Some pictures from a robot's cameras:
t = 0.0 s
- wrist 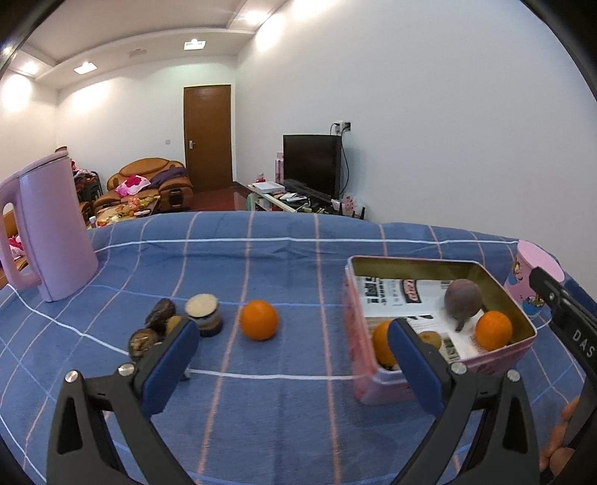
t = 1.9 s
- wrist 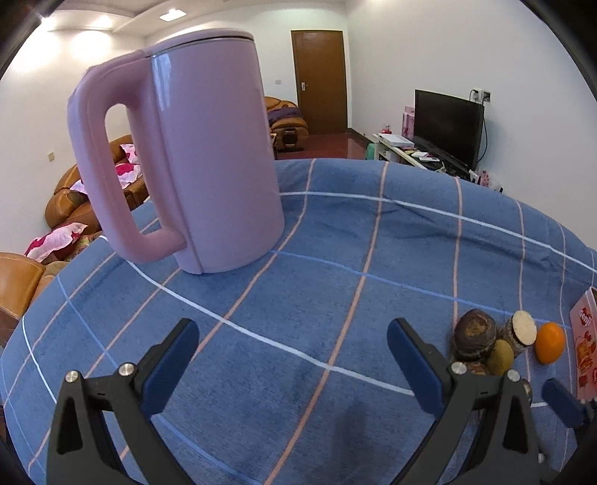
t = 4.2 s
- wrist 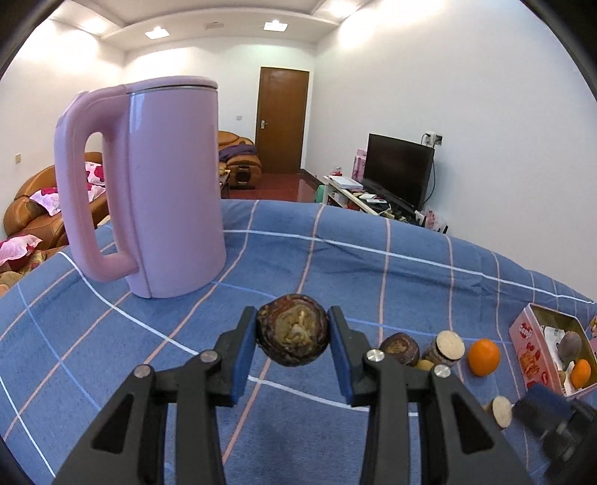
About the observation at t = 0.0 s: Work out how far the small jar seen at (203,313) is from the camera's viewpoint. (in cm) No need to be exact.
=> 19 centimeters.
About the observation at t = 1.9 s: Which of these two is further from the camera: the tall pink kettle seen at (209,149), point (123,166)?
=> Point (123,166).
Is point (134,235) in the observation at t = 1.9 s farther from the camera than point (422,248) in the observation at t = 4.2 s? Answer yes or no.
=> No.
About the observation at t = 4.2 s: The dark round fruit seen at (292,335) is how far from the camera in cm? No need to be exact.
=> 10 centimeters.
